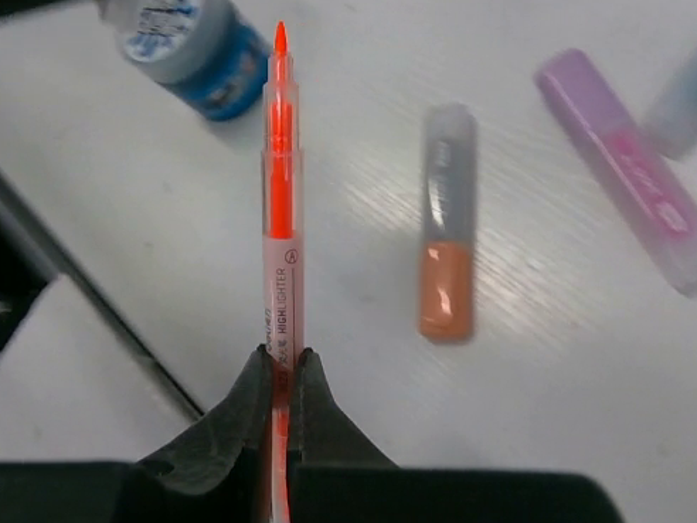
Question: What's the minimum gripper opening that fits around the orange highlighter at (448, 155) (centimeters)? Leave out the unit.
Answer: 2.5

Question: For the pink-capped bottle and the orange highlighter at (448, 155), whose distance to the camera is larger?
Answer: orange highlighter

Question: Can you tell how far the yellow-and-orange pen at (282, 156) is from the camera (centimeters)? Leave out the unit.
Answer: 12.1

